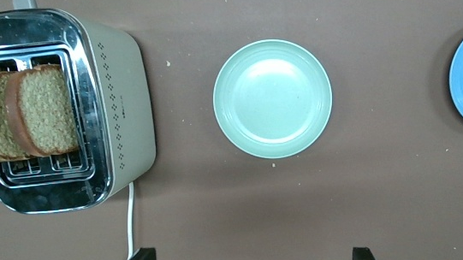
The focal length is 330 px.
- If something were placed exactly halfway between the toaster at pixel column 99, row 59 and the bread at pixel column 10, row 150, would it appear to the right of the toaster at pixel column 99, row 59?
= no
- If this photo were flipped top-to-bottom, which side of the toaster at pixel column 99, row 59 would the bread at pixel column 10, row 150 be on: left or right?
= left
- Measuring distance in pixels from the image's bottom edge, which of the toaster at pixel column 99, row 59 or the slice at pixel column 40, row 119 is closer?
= the slice
